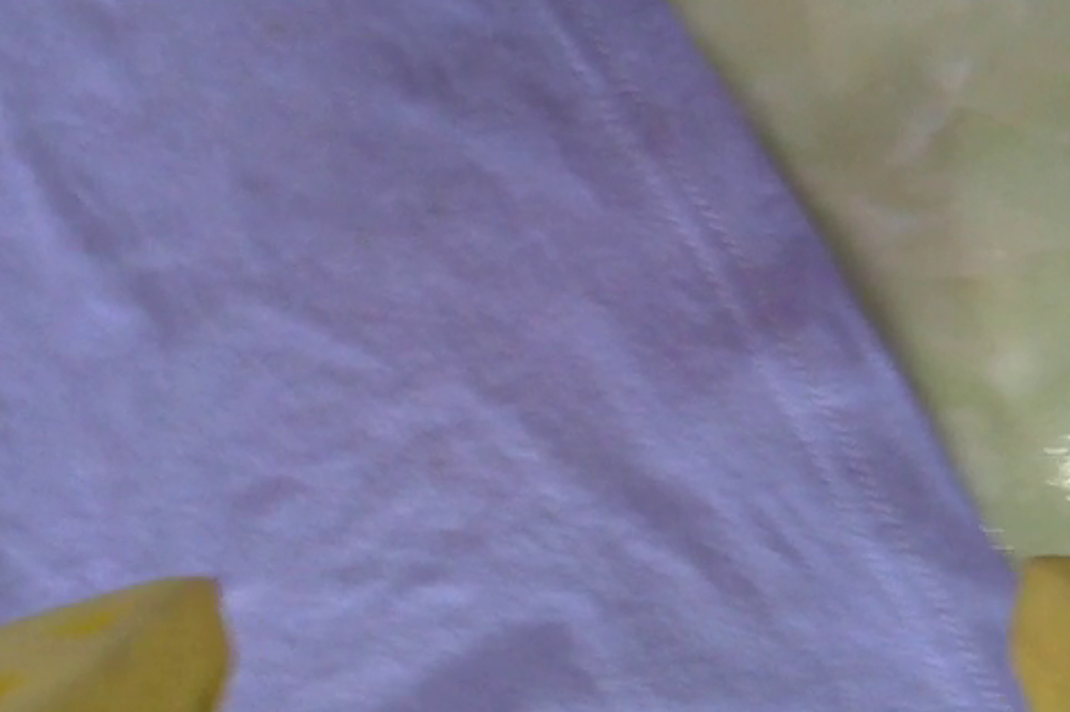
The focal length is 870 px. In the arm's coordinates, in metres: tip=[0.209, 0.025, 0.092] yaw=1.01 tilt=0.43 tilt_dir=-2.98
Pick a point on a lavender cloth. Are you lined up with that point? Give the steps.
Lavender cloth: at (352, 268)
Where the gripper would land: (736, 407)
Offset right in the image ≈ -0.082 m
Offset up in the image ≈ 0.027 m
Image right, in the arm's axes = (cos(yaw), sin(yaw)) = (cos(1.01), sin(1.01)) = (0.532, 0.847)
Image up, in the arm's axes = (-sin(yaw), cos(yaw)) = (-0.847, 0.532)
Move = offset right × image right + offset up × image up = -0.082 × (0.532, 0.847) + 0.027 × (-0.847, 0.532) = (-0.066, -0.055) m
Target = tip + move = (0.209, 0.025) + (-0.066, -0.055) = (0.143, -0.030) m
Length of the move = √((-0.066)² + (-0.055)²) = 0.086 m
Lined up (within 0.02 m)? 0.086 ≥ 0.02, so no
